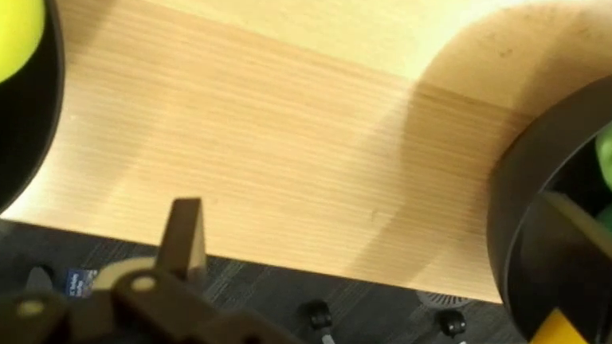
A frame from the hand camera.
what depth is the black bowl at (541, 123) at
[cm] Roughly is fine. 31 cm
Please report the distance between the lens and pixel (323, 119). [cm] Roughly is fine. 29 cm
Checking: how far is pixel (452, 307) from my camera right now (cm)? Roughly is fine. 131 cm
